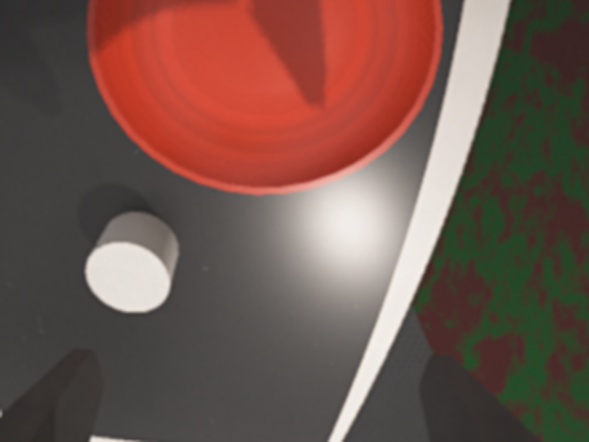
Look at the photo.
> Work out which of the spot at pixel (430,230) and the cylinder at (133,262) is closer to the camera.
the cylinder at (133,262)
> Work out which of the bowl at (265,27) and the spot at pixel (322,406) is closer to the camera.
the bowl at (265,27)
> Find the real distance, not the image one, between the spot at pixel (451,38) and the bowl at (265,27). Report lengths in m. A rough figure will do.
0.09 metres
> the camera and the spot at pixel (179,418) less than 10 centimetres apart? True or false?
false
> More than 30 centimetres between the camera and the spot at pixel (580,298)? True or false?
true
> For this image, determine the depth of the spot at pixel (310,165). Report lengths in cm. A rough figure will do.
18 centimetres
